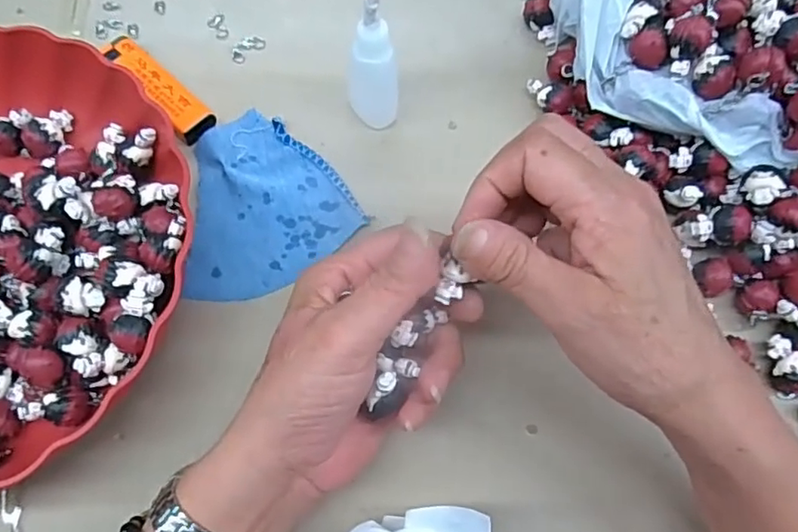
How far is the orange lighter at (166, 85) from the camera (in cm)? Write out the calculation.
Endpoints: (116, 39), (204, 133)
Actual size ≈ 7.6 cm
Size in the image = √((204 - 116)² + (133 - 39)²) = 129 px
Focal length ≈ 590 px
Depth = focal length × actual size / size in the image = 590 × 7.6 / 129 = 34.8 cm
